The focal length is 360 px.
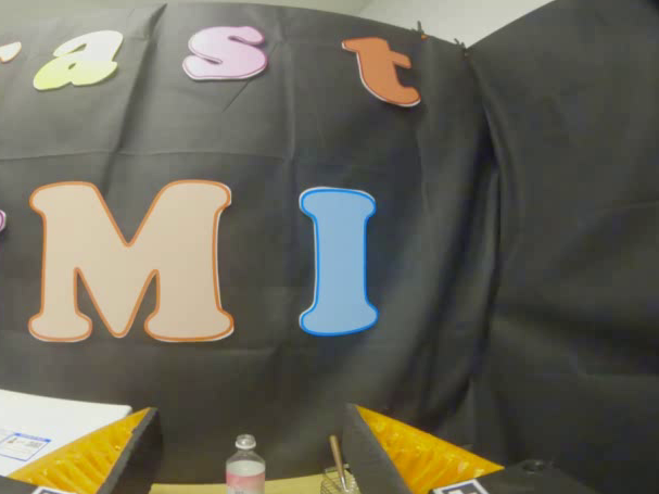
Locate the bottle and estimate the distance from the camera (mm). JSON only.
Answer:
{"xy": [245, 480], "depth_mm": 385}

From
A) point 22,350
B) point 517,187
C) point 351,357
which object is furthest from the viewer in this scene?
point 517,187

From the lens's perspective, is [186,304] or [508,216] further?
[508,216]

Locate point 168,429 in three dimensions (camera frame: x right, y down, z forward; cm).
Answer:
(-26.8, 37.0, 48.8)

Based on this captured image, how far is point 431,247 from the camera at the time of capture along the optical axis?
76.7 cm

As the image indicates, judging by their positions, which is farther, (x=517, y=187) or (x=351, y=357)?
(x=517, y=187)

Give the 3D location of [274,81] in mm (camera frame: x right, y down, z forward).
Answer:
(-105, -430, 709)

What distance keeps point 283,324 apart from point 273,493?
378 mm

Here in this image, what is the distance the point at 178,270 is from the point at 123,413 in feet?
0.93

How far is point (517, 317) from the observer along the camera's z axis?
2.659 ft

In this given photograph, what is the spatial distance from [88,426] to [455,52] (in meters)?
1.47

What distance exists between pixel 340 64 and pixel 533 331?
0.90 metres

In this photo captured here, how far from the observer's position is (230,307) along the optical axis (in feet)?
1.87

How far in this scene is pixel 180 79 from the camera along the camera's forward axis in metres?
0.64

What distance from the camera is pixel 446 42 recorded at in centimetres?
102.0

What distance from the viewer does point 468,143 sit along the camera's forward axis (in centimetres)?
88.4

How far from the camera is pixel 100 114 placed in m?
0.55

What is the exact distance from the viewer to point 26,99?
19.56 inches
